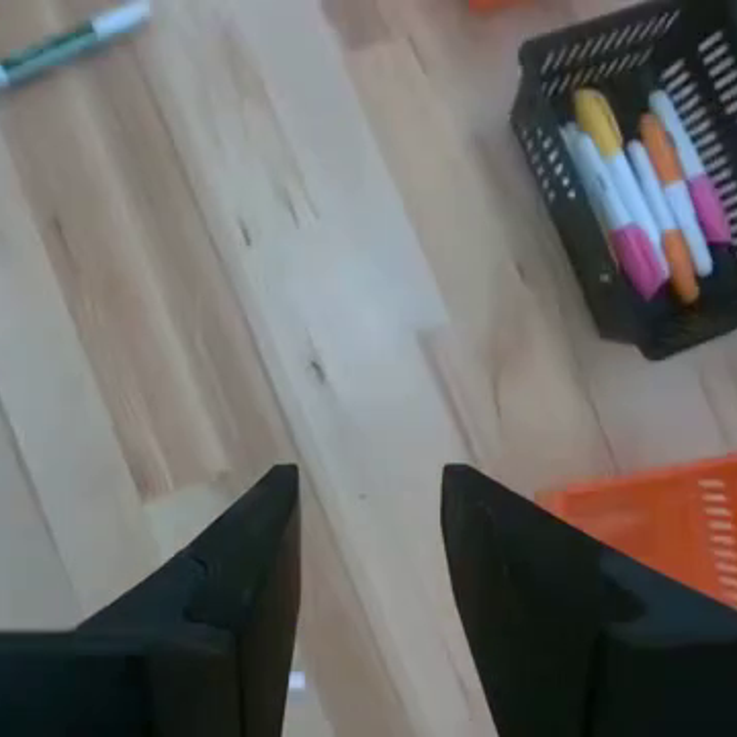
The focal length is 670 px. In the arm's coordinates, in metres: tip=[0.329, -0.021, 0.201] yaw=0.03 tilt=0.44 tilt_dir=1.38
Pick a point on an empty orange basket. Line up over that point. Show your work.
Empty orange basket: pixel (705, 535)
Spot straight below the gripper: (285, 440)
Error right in the image ≈ 0.212 m
Error up in the image ≈ -0.048 m
Image right, in the arm's axes = (cos(yaw), sin(yaw)) = (cos(0.03), sin(0.03)) = (1.000, 0.030)
Image up, in the arm's axes = (-sin(yaw), cos(yaw)) = (-0.030, 1.000)
Move = error right × image right + error up × image up = 0.212 × (1.000, 0.030) + (-0.048) × (-0.030, 1.000) = (0.213, -0.042) m
Goal = tip + move = (0.329, -0.021) + (0.213, -0.042) = (0.542, -0.063) m
Length of the move = √(0.213² + (-0.042)²) = 0.217 m
Lined up before the move (within 0.02 m)? 0.217 ≥ 0.02, so no
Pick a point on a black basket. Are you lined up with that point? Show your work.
Black basket: pixel (613, 308)
Spot straight below the gripper: (285, 440)
Error right in the image ≈ 0.152 m
Error up in the image ≈ 0.061 m
Image right, in the arm's axes = (cos(yaw), sin(yaw)) = (cos(0.03), sin(0.03)) = (1.000, 0.030)
Image up, in the arm's axes = (-sin(yaw), cos(yaw)) = (-0.030, 1.000)
Move = error right × image right + error up × image up = 0.152 × (1.000, 0.030) + 0.061 × (-0.030, 1.000) = (0.150, 0.066) m
Goal = tip + move = (0.329, -0.021) + (0.150, 0.066) = (0.479, 0.045) m
Length of the move = √(0.150² + 0.066²) = 0.164 m
Lined up (within 0.02 m)? 0.164 ≥ 0.02, so no
